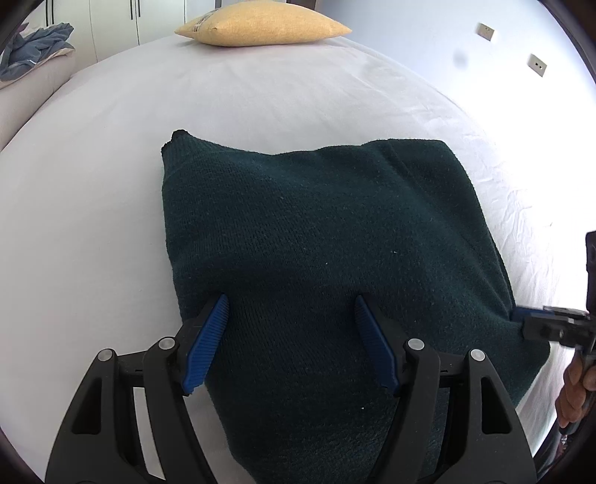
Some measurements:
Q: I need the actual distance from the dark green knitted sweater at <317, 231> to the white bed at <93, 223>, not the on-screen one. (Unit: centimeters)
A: 19.2 cm
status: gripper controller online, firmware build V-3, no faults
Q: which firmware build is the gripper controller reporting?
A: build V-3
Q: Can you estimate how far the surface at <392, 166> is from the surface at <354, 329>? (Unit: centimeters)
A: 12.9 cm
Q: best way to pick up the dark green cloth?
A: Pinch a raised fold or edge gently and lift slowly so it doesn't bunch up or drag the sheet.
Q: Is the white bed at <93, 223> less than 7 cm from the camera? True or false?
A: false
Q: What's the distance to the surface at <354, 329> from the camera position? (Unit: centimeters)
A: 10.6 cm
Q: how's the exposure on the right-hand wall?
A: very bright, close to washed out
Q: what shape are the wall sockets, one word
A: Square
